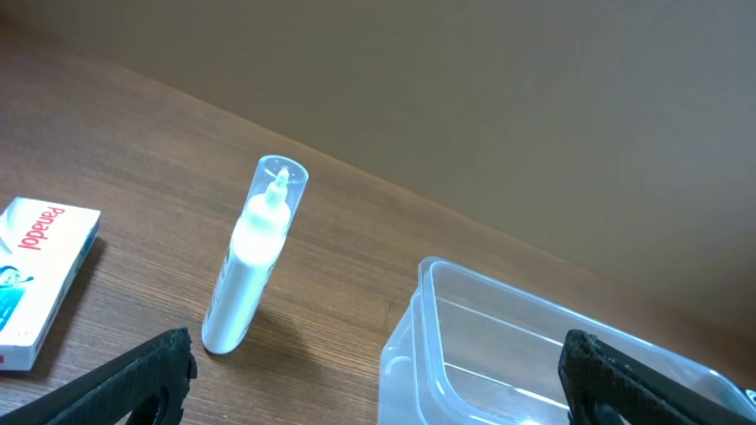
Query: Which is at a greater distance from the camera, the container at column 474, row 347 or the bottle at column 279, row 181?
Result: container
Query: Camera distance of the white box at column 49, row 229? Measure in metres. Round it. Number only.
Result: 0.25
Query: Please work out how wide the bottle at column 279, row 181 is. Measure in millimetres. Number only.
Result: 28
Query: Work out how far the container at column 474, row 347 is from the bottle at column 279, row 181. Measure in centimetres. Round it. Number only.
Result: 21
